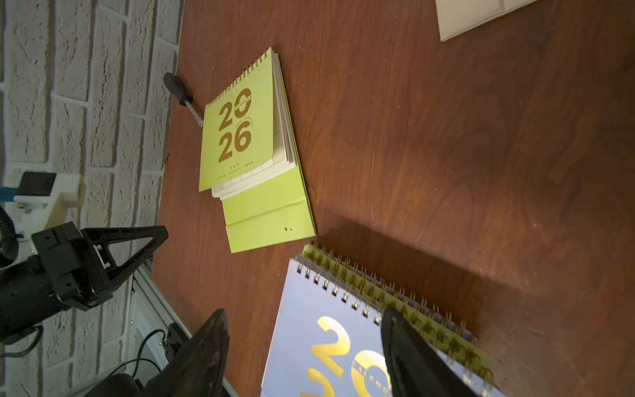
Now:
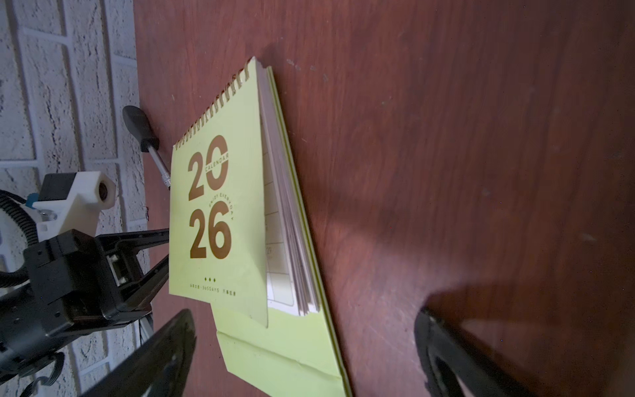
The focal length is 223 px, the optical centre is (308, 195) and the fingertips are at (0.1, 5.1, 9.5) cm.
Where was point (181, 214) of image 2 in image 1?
[212, 141]
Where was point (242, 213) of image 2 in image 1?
[259, 121]
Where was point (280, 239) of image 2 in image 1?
[280, 129]
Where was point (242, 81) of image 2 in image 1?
[262, 59]
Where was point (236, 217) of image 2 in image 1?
[255, 125]
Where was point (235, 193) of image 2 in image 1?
[255, 113]
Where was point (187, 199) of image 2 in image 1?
[217, 131]
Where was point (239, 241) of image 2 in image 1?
[256, 135]
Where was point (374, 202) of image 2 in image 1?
[334, 110]
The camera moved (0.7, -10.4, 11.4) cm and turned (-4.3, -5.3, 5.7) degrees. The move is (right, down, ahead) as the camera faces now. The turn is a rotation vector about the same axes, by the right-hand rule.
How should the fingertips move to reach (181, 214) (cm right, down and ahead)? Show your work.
In image 1: (212, 141)
Lens distortion: small, but non-square pixels can throw off triangulation
Depth by eye ≈ 20.5 cm
Right of the camera = (x − centre x) × depth / focal length = (181 − 308) × 20.5 / 223 = -11.7 cm
Down from the camera = (y − centre y) × depth / focal length = (214 − 195) × 20.5 / 223 = 1.7 cm
Offset = (right, down, depth) − fingertips = (-11.7, 1.7, 20.5) − (0.1, 5.1, 9.5) = (-11.8, -3.4, 11.0) cm
If I closed now, would that point be between the fingertips? no
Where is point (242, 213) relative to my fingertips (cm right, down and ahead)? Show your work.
In image 1: (259, 121)
Lens distortion: small, but non-square pixels can throw off triangulation
Depth by eye ≈ 13.6 cm
Right of the camera = (x − centre x) × depth / focal length = (242 − 308) × 13.6 / 223 = -4.0 cm
Down from the camera = (y − centre y) × depth / focal length = (213 − 195) × 13.6 / 223 = 1.1 cm
Offset = (right, down, depth) − fingertips = (-4.0, 1.1, 13.6) − (0.1, 5.1, 9.5) = (-4.1, -4.0, 4.1) cm
If I closed now, would that point be between the fingertips? no
